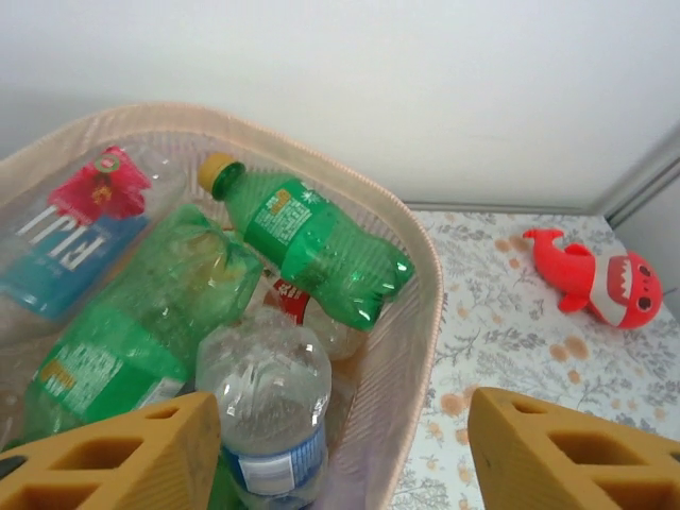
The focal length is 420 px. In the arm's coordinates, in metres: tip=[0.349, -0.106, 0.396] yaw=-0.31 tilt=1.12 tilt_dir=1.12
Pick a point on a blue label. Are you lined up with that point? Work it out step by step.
Blue label: at (278, 470)
Going straight down, the gripper lands at: (266, 502)
Offset right in the image ≈ 0.003 m
Offset up in the image ≈ 0.011 m
Image right, in the arm's axes = (cos(yaw), sin(yaw)) = (cos(-0.31), sin(-0.31)) = (0.952, -0.305)
Image up, in the arm's axes = (-sin(yaw), cos(yaw)) = (0.305, 0.952)
Move = offset right × image right + offset up × image up = 0.003 × (0.952, -0.305) + 0.011 × (0.305, 0.952) = (0.006, 0.010) m
Target = tip + move = (0.349, -0.106) + (0.006, 0.010) = (0.355, -0.096) m
Length of the move = √(0.006² + 0.010²) = 0.012 m
Lined up (within 0.02 m)? 0.012 < 0.02, so yes
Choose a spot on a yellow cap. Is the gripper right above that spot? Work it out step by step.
Yellow cap: at (216, 171)
Going straight down, the gripper lands at: (266, 502)
Offset right in the image ≈ -0.057 m
Offset up in the image ≈ 0.195 m
Image right, in the arm's axes = (cos(yaw), sin(yaw)) = (cos(-0.31), sin(-0.31)) = (0.952, -0.305)
Image up, in the arm's axes = (-sin(yaw), cos(yaw)) = (0.305, 0.952)
Move = offset right × image right + offset up × image up = -0.057 × (0.952, -0.305) + 0.195 × (0.305, 0.952) = (0.005, 0.203) m
Target = tip + move = (0.349, -0.106) + (0.005, 0.203) = (0.354, 0.097) m
Length of the move = √(0.005² + 0.203²) = 0.203 m
Lined up (within 0.02 m)? 0.203 ≥ 0.02, so no
